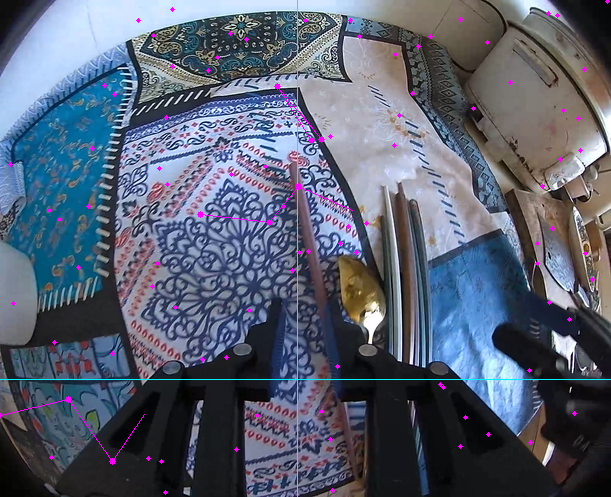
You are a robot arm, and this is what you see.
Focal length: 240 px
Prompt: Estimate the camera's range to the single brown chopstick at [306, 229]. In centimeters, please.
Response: 14.9 cm

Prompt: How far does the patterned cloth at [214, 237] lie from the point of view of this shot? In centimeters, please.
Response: 14.0 cm

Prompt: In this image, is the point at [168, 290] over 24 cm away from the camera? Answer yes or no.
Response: no

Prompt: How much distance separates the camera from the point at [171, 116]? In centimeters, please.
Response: 16.2 cm

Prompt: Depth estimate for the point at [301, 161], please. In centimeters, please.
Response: 17.0 cm

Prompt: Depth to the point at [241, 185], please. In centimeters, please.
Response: 15.5 cm

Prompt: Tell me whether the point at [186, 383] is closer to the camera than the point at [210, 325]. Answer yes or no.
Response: yes

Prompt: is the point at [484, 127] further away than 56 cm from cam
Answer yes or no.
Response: no

